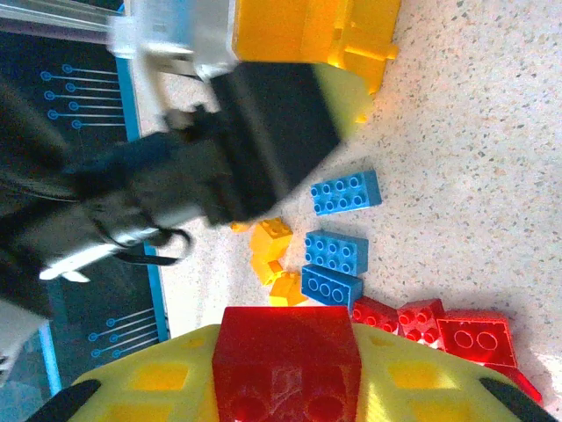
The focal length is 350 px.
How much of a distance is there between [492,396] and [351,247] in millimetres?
259

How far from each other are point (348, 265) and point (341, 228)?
45 mm

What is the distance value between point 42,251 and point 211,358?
0.16 m

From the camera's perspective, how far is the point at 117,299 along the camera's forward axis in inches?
30.07

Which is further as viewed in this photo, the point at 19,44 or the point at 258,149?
the point at 19,44

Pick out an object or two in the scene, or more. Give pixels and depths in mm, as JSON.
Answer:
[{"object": "red lego", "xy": [285, 365], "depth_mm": 72}]

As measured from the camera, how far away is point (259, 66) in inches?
5.37

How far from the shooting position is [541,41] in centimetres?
20.9

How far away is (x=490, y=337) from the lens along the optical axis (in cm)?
23.6

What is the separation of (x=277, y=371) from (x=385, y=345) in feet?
0.08

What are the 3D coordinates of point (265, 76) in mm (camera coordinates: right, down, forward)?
(-7, -55, 137)

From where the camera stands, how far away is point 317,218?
0.37m

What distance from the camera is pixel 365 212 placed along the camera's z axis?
12.68 inches

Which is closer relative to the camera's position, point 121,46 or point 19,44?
point 121,46

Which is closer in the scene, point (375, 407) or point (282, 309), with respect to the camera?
point (375, 407)

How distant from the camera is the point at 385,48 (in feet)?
0.87

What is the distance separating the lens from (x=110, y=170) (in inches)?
7.17

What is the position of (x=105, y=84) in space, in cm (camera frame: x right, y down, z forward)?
(-38.2, -28.1, 73.8)
